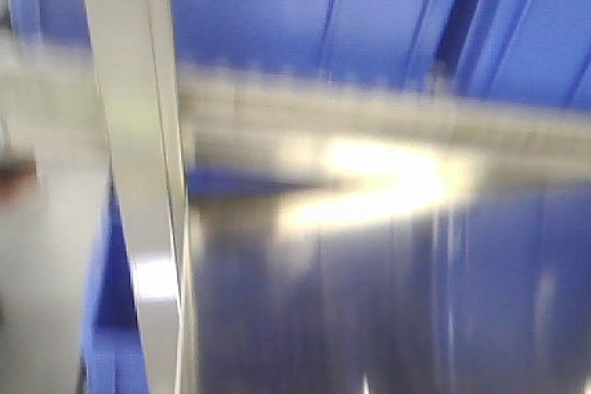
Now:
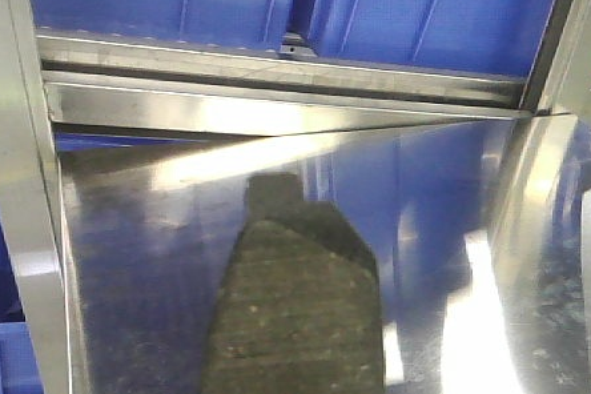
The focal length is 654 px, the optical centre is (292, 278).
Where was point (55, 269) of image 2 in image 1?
[173, 301]
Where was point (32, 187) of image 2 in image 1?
[157, 216]
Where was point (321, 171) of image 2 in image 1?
[454, 224]
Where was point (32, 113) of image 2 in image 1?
[165, 143]
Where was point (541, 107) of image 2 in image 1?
out of view
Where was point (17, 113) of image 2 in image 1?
[151, 143]
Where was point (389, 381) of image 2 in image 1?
out of view
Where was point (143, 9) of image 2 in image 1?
[284, 40]
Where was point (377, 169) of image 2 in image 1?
[521, 226]
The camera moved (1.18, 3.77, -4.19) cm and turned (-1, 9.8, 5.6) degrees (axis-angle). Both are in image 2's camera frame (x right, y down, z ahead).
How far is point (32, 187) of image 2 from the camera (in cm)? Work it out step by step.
Match in image 1: (157, 216)
Lens distortion: small
Corrected for the turn = (157, 216) rotated by (1, -9.8, -5.6) degrees = (28, 221)
Parallax in y = 221 − 187 = 34 px
Pixels from centre = 221 − 278 = -57 px
Depth = (focal length × move down − pixels from centre × move ahead) ÷ parallax = (654 × 3.77 − (-57) × (-4.19)) ÷ 34 = (2465.58 − 238.83) ÷ 34 = 2226.75 ÷ 34 = 65.5 cm
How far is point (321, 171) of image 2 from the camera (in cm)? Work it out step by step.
Match in image 1: (454, 224)
Lens distortion: small
Corrected for the turn = (454, 224) rotated by (1, -9.8, -5.6) degrees = (333, 204)
Parallax in y = 204 − 171 = 33 px
Pixels from centre = 204 − 278 = -74 px
Depth = (focal length × move down − pixels from centre × move ahead) ÷ parallax = (654 × 3.77 − (-74) × (-4.19)) ÷ 33 = (2465.58 − 310.06) ÷ 33 = 2155.52 ÷ 33 = 65.3 cm
